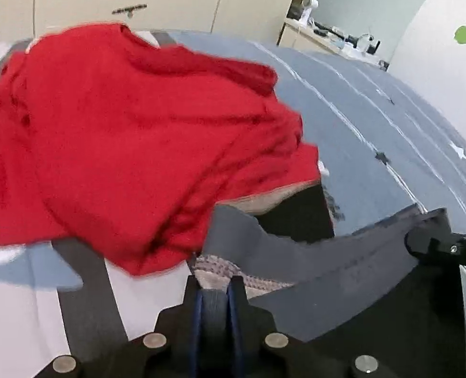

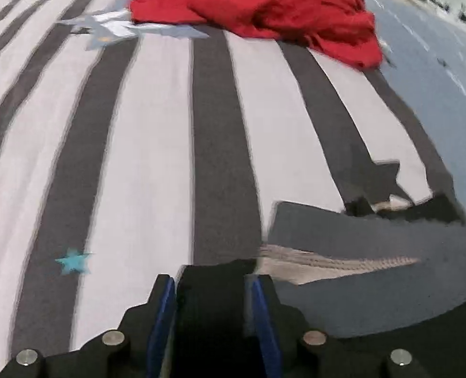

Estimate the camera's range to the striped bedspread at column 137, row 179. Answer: 172 mm
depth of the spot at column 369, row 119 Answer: 240 mm
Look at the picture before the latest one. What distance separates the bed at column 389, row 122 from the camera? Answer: 547 mm
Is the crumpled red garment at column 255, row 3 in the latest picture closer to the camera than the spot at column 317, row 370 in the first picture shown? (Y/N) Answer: N
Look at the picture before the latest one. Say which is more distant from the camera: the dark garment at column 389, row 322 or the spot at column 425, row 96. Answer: the spot at column 425, row 96
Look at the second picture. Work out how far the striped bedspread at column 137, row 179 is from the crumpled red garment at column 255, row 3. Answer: 231 mm
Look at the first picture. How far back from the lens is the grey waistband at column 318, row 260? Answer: 187 mm
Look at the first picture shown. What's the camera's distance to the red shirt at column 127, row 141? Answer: 195 mm
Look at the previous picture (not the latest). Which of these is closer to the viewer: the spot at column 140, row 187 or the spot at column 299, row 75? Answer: the spot at column 140, row 187
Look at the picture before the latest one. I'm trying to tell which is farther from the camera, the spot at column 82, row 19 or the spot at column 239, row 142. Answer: the spot at column 82, row 19
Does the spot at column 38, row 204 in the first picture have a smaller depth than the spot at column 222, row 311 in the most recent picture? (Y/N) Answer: N
